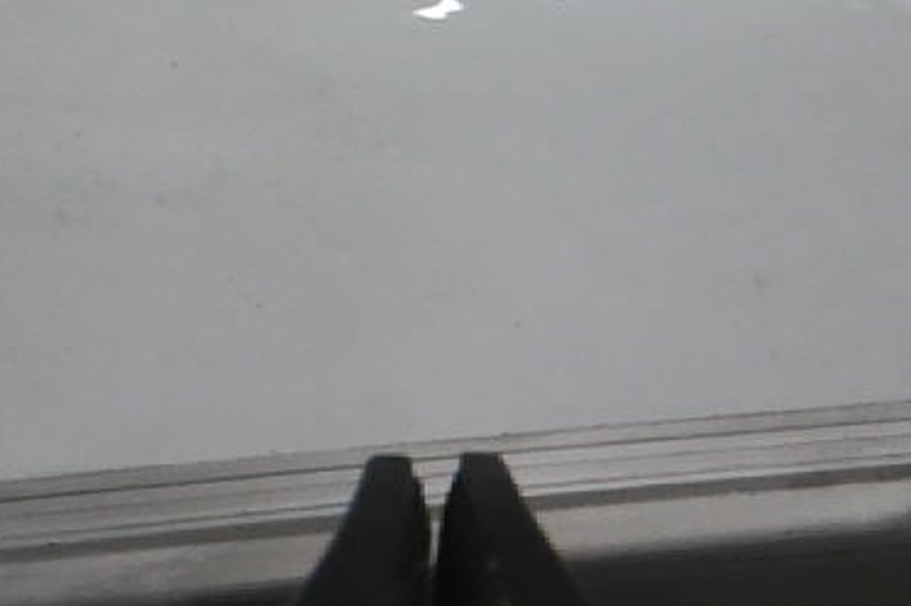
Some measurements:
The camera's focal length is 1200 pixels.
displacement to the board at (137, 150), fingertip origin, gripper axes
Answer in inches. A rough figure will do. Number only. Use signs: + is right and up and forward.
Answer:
(-2, +1, +3)
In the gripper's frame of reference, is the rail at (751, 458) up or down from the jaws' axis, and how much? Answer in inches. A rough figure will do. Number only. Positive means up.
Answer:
-1
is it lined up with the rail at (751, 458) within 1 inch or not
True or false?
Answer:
False.
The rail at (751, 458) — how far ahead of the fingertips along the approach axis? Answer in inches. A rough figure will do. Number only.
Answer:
2
